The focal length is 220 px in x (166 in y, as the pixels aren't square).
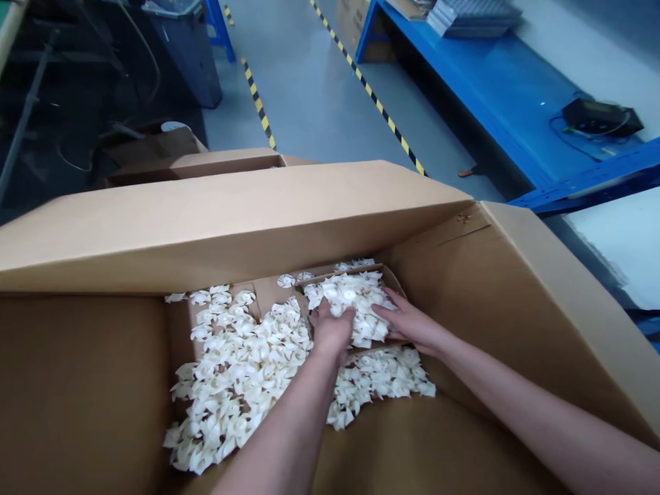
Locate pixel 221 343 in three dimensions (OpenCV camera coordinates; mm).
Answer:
(-227, 268, 441)

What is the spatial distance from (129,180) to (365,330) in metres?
0.837

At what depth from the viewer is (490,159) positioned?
1413 millimetres

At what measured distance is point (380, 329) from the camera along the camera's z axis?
14.94 inches

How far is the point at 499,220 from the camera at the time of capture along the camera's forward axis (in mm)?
260

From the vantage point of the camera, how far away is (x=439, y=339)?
0.283 metres

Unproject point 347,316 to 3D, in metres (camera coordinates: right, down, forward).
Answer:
(0.025, 0.139, 0.336)

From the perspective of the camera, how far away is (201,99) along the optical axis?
1132 millimetres

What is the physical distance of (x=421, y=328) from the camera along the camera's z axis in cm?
30.2

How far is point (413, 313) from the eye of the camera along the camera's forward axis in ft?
1.075

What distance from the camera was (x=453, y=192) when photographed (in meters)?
0.276

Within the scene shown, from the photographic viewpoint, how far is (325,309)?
1.215 ft

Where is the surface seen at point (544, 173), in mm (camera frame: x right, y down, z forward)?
(788, -364, 860)
